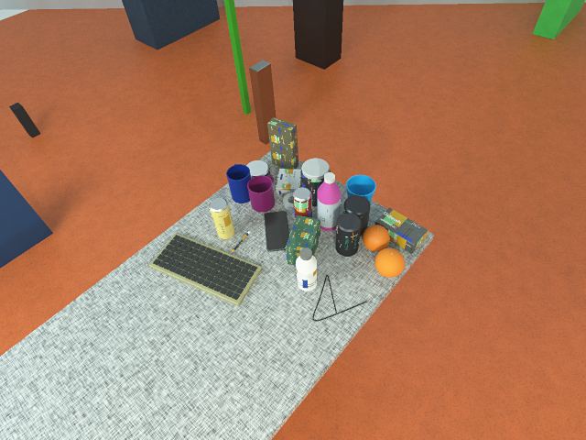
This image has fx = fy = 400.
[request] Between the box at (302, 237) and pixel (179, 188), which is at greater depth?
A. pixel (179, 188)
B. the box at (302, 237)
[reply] A
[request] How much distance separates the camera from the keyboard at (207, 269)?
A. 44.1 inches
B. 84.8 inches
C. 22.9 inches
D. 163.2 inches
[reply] A
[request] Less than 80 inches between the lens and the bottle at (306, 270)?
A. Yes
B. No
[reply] A
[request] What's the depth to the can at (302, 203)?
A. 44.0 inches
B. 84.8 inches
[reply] A
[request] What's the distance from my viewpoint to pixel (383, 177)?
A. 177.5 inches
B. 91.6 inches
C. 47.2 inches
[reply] B
